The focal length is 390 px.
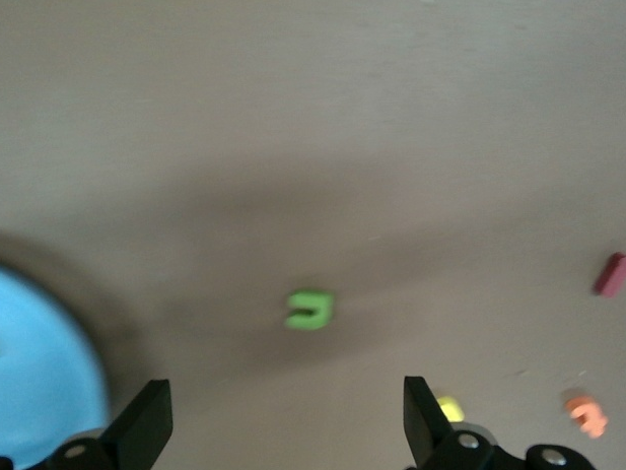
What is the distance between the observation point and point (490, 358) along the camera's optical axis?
0.261 metres

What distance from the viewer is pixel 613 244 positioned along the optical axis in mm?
238

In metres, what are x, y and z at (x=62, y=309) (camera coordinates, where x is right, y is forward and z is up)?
(-0.160, 0.249, -0.047)

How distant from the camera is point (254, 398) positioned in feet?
0.884

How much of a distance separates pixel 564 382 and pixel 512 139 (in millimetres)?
172

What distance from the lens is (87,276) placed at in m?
0.244

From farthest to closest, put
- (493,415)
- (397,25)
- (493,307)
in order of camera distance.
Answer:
(493,415), (493,307), (397,25)

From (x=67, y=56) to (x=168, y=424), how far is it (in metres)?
0.194

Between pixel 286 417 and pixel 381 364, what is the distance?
7.8cm

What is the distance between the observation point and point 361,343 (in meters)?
0.257

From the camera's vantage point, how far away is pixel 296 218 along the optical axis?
234 millimetres

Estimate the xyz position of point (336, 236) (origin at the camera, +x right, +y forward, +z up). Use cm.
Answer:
(1.4, 23.7, -0.1)

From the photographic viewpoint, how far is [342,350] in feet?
0.850

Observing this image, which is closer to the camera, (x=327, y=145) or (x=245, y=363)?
(x=327, y=145)

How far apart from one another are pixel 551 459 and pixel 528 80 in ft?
0.629

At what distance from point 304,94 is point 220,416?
221mm

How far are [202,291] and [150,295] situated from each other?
33 mm

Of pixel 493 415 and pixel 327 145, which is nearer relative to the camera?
pixel 327 145

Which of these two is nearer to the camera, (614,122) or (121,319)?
(614,122)

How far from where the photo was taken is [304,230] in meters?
0.236

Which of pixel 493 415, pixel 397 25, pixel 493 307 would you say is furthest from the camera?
pixel 493 415

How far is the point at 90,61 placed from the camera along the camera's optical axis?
210mm

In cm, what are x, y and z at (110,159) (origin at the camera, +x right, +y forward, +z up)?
(-11.6, 22.4, 4.3)
